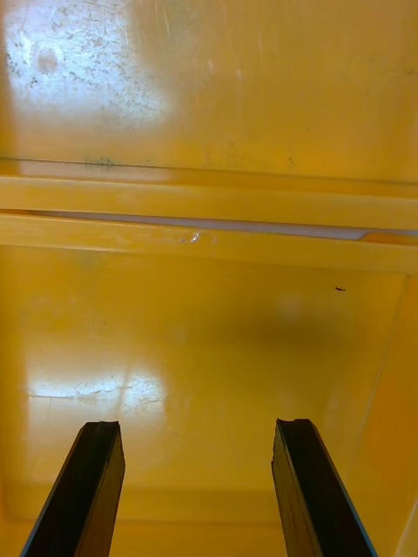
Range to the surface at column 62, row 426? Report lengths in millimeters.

273 mm

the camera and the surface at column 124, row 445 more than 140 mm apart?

yes

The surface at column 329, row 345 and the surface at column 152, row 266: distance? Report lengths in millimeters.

144 mm

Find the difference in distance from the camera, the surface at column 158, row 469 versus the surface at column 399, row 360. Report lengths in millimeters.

41 mm

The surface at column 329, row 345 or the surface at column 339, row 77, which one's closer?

the surface at column 339, row 77

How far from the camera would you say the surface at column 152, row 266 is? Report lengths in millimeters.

233 mm

